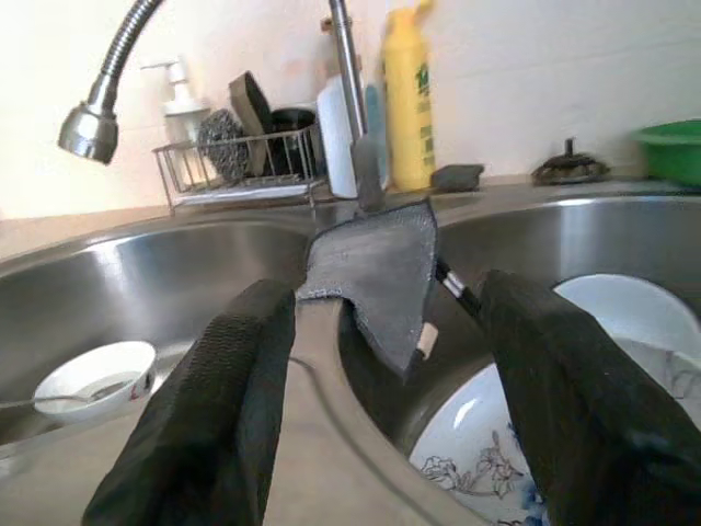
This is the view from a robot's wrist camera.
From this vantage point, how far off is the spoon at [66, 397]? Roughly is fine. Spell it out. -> eighteen inches
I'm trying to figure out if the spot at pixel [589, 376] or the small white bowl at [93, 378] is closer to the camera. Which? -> the spot at pixel [589, 376]
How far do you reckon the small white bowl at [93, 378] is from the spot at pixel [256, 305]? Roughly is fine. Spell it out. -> nineteen inches
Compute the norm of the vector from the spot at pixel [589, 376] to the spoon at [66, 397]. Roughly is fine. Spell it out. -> twenty-one inches
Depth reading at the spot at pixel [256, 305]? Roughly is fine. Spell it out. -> three inches
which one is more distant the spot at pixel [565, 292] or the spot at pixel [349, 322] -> the spot at pixel [565, 292]
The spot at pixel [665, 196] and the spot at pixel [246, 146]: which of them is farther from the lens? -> the spot at pixel [246, 146]
